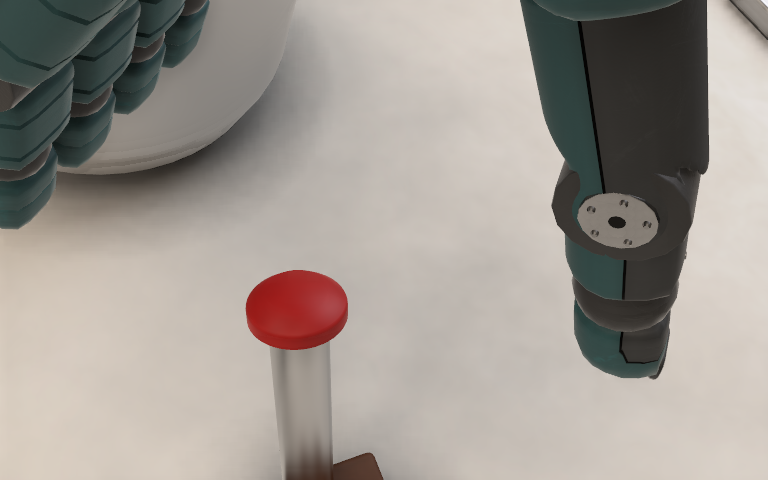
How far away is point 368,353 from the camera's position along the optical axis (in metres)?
0.35

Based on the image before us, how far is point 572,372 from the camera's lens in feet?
1.19

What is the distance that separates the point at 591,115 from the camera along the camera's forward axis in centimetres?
14.5

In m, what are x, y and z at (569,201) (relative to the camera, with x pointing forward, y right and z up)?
(0.167, 0.044, 0.009)

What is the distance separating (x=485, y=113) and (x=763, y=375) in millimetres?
223

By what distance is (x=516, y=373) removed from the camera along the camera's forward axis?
1.165 ft

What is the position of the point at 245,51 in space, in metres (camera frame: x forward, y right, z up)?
(0.331, -0.065, 0.089)

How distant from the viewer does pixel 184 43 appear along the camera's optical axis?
0.26 meters

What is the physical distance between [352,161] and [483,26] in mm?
170

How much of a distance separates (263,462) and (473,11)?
359 mm

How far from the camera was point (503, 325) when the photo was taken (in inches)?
14.56

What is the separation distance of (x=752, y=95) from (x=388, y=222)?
312mm

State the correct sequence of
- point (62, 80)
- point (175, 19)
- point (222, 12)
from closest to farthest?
point (62, 80), point (175, 19), point (222, 12)

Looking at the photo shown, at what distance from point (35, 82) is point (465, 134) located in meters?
0.32

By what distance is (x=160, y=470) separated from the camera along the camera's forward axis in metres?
0.30

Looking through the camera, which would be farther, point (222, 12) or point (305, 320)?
point (222, 12)

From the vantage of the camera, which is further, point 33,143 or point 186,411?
point 186,411

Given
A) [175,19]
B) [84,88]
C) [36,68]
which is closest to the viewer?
[36,68]

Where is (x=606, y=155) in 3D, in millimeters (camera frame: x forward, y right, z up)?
(150, 48, 18)

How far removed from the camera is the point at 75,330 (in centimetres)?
32.8

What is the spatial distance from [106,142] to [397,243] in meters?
0.16

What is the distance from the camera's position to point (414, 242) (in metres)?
0.39

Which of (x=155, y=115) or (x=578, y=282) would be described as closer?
(x=578, y=282)
